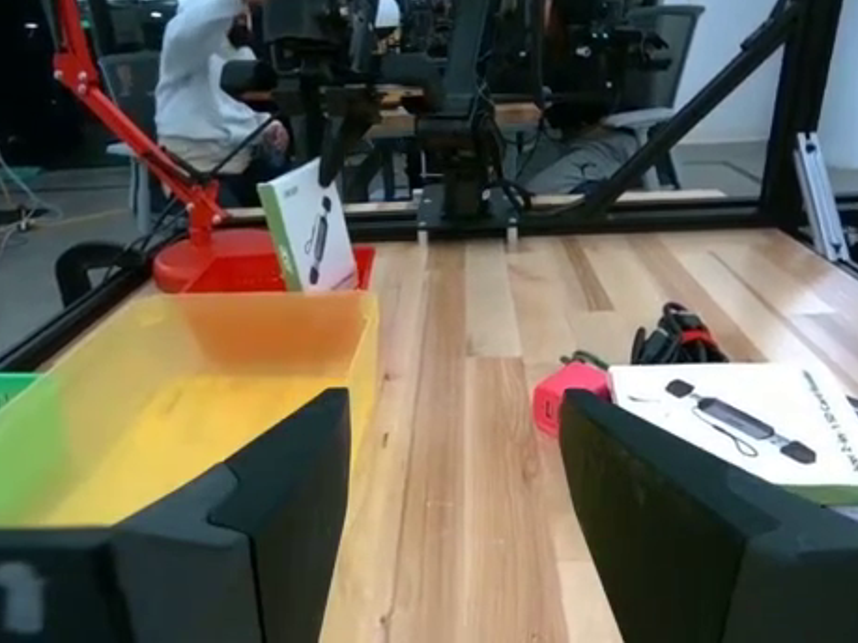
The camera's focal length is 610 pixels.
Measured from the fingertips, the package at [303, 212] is 39.0cm away.
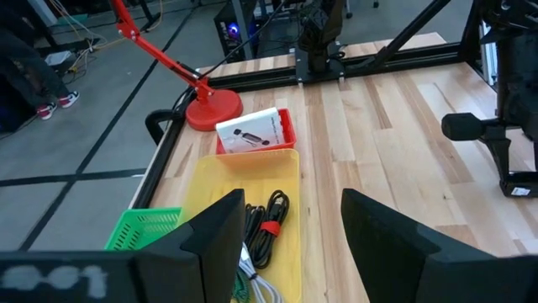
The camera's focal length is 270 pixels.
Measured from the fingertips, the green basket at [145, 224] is 43.7cm away.
